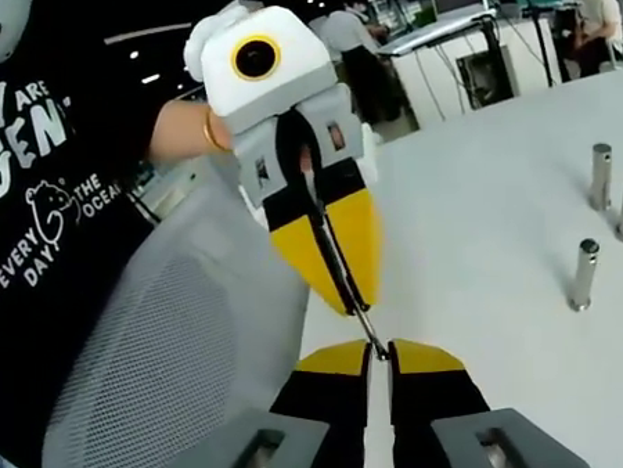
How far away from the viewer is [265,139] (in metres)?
0.168

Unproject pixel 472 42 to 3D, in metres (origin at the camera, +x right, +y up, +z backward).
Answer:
(0.976, 1.220, -1.353)

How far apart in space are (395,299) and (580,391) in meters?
0.179

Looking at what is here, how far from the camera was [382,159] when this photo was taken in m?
0.493

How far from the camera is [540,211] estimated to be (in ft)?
0.735

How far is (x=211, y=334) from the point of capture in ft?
0.911

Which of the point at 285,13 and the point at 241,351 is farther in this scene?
the point at 241,351

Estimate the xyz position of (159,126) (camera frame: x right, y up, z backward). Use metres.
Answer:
(-0.209, 0.135, -0.336)

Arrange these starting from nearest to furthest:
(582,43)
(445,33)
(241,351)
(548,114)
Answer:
(241,351), (548,114), (445,33), (582,43)

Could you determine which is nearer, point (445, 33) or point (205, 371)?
point (205, 371)

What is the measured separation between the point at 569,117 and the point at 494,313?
36.6 centimetres

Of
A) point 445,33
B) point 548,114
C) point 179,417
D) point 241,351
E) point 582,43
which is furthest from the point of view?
point 582,43

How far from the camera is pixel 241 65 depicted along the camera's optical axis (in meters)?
0.135

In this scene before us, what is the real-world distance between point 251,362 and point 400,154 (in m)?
0.396

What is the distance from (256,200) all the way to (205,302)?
18.8cm

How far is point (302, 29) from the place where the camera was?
0.420ft

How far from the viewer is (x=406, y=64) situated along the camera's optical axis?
165.0 centimetres

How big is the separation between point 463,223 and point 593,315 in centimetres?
17.0

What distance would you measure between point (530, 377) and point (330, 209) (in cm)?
16.9

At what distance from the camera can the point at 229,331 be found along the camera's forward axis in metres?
0.294

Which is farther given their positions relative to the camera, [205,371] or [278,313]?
[278,313]

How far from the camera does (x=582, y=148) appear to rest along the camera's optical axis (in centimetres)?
23.8

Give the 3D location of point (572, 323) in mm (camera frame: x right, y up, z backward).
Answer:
(178, -70, -138)
